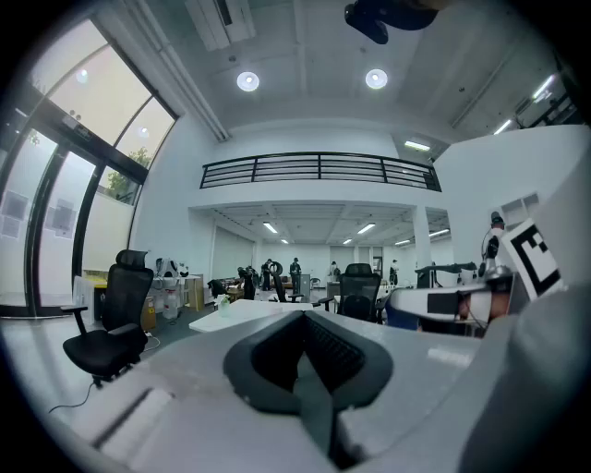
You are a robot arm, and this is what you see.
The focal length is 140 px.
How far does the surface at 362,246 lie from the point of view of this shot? 5.80 m
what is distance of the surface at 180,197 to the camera 2.58 m
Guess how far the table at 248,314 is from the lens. 0.91 m
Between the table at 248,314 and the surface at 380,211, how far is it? 3.72 m
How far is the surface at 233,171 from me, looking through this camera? 3.04 m
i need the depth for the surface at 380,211 3.31 m
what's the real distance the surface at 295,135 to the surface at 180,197 3.22 m
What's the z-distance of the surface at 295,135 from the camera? 3.16 m
